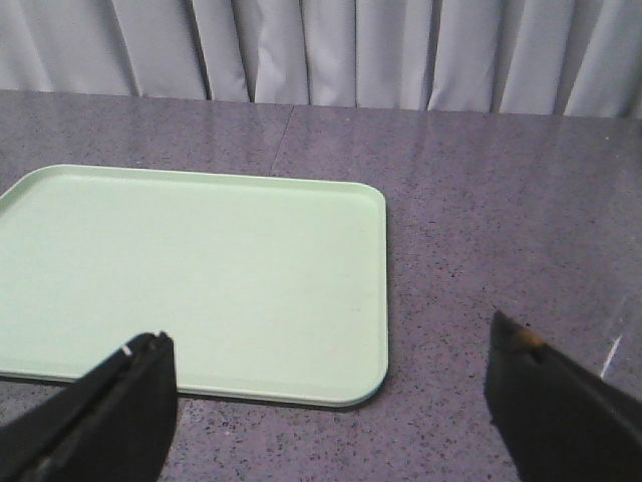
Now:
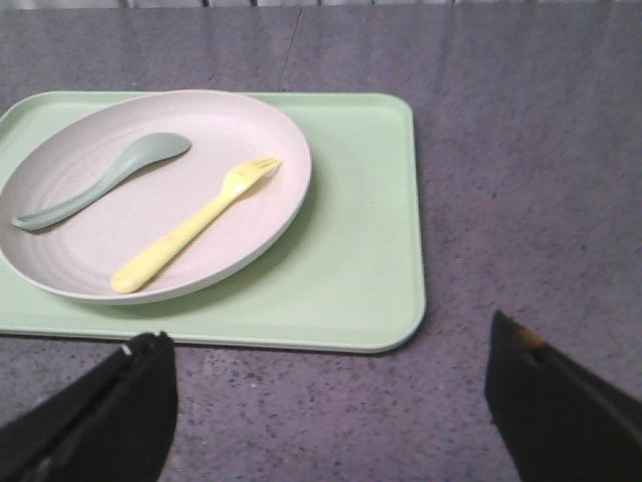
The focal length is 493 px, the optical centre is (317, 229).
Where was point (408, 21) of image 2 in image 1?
[386, 124]
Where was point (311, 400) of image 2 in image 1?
[279, 448]
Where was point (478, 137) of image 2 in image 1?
[442, 224]
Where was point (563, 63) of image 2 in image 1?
[517, 167]
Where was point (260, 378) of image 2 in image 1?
[234, 426]
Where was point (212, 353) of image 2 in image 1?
[191, 403]
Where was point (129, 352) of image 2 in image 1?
on the gripper
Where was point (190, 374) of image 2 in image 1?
hidden
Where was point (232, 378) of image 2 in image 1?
[208, 425]
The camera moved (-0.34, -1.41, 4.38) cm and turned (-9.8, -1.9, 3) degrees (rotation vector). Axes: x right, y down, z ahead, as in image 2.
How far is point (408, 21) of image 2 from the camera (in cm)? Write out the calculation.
In image 1: (386, 124)
Lens distortion: small
Corrected for the turn = (386, 124) rotated by (9.8, 1.9, -3) degrees = (399, 27)
Parallax in x = 399 − 408 = -9 px, too small to triangulate
Depth by eye ≈ 58.2 cm
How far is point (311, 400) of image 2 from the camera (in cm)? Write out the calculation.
In image 1: (279, 448)
Lens distortion: small
Corrected for the turn = (279, 448) rotated by (9.8, 1.9, -3) degrees = (306, 354)
Parallax in y = 354 − 400 = -46 px
Pixels from centre = 354 − 229 = 125 px
Depth = (focal length × move down − pixels from centre × move ahead) / parallax = (493 × (-1.41) − 125 × 4.38) / (-46) = (-695.13 − 547.5) / (-46) = -1242.63 / (-46) = 27.0 cm
